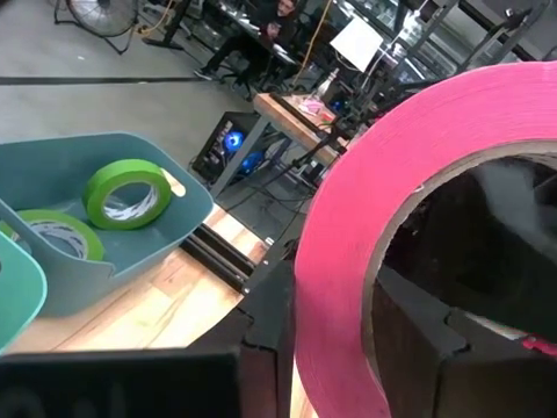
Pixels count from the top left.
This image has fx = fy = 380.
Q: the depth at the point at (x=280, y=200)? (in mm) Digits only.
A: 2662
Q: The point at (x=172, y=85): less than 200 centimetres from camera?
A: no
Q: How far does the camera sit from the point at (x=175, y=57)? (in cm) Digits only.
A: 415.2
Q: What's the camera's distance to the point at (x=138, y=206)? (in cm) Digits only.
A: 60.0
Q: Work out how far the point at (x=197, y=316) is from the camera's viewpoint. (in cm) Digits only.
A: 55.6
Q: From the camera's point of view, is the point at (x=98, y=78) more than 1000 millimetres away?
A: yes
